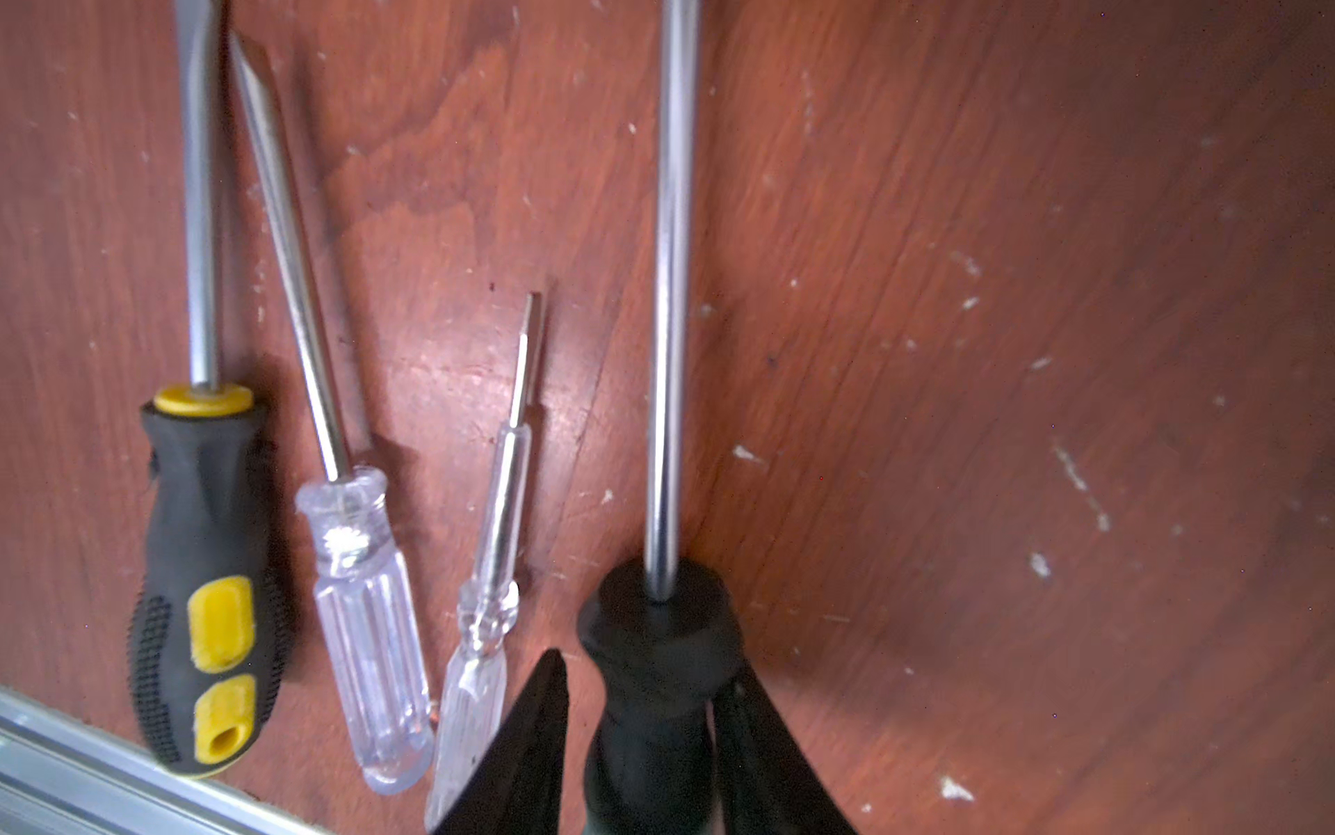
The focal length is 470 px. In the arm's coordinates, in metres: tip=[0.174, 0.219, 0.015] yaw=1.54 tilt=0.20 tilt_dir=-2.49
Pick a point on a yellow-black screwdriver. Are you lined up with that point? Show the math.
Yellow-black screwdriver: pixel (206, 579)
Going straight down, the gripper lands at: (656, 648)
Gap right in the picture ≈ -0.090 m
Gap up in the picture ≈ 0.017 m
Picture right, in the arm's axes = (cos(yaw), sin(yaw)) = (cos(1.54), sin(1.54)) = (0.031, 1.000)
Picture up, in the arm's axes = (-sin(yaw), cos(yaw)) = (-1.000, 0.031)
Move = gap right * picture right + gap up * picture up = -0.090 * (0.031, 1.000) + 0.017 * (-1.000, 0.031) = (-0.020, -0.089) m
Target = tip + move = (0.174, 0.219) + (-0.020, -0.089) = (0.154, 0.130) m
Length of the move = sqrt((-0.020)^2 + (-0.089)^2) = 0.091 m
Lined up (within 0.02 m)? 0.091 >= 0.02, so no
